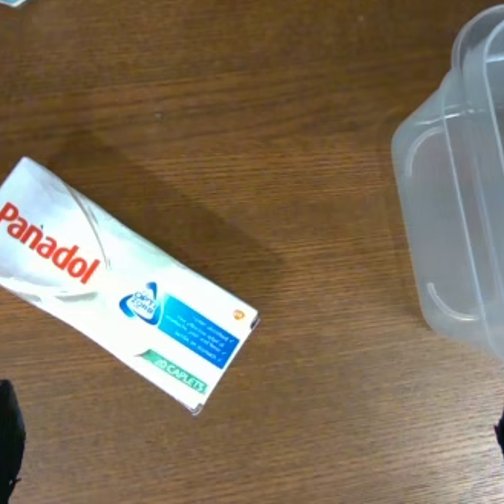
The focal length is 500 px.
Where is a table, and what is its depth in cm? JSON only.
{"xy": [264, 451], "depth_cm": 23.4}
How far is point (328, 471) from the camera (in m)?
0.24
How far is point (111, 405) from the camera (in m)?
0.23
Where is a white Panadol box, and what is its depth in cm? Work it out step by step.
Location: (106, 285)
Opposite edges: (76, 330), (139, 236)
Size in the image = sqrt((139 - 76)**2 + (330 - 236)**2) = 113 px
True size ~ 4.6 cm
Distance from the camera = focal length * true size / size in the image = 500 * 4.6 / 113 = 20.4 cm
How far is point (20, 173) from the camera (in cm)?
20.6
